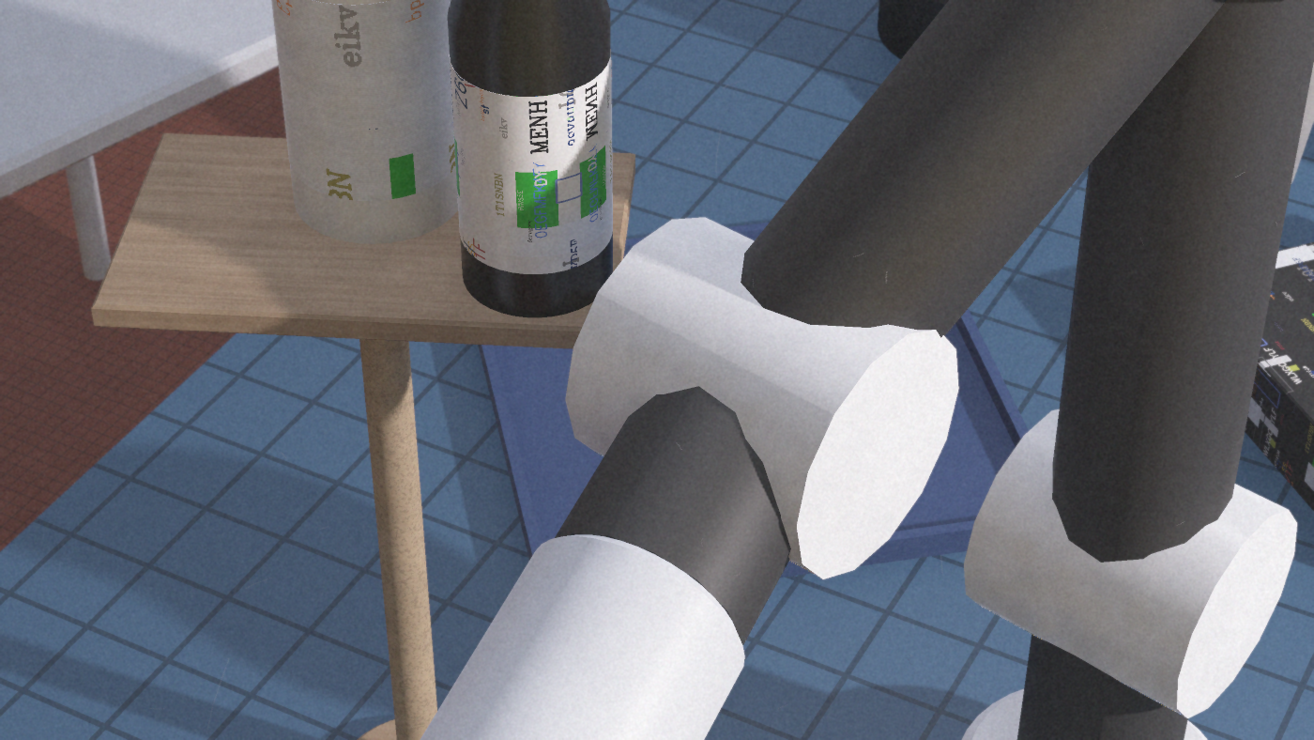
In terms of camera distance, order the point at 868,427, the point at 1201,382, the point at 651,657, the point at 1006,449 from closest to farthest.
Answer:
the point at 651,657 → the point at 868,427 → the point at 1201,382 → the point at 1006,449

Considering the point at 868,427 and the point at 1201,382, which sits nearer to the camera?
the point at 868,427

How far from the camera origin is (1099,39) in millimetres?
594

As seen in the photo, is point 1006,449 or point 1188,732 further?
point 1006,449

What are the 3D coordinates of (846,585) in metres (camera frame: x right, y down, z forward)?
(0.072, 0.083, 0.949)

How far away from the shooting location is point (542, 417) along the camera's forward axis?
1.021 metres

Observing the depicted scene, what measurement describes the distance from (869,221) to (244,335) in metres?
0.512

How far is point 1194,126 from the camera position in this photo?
632mm

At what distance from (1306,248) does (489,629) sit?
57.1 cm

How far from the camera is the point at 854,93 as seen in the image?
1.218 meters

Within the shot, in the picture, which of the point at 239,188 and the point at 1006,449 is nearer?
the point at 239,188

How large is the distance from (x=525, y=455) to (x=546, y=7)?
39.9 centimetres

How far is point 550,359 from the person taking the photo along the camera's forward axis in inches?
41.38

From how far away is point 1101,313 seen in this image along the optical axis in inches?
26.96

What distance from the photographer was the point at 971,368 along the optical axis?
3.435 feet

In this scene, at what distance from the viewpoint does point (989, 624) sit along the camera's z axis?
933 mm

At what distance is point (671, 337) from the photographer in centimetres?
62.5

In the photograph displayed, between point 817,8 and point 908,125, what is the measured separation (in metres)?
0.684

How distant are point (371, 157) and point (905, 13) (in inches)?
23.03

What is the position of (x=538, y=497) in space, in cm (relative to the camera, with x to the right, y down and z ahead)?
(-4.7, 5.0, 98.3)

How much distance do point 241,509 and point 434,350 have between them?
122mm

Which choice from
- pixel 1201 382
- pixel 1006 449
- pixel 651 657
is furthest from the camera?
pixel 1006 449

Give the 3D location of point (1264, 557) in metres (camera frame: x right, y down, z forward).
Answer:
(0.183, 0.056, 0.746)
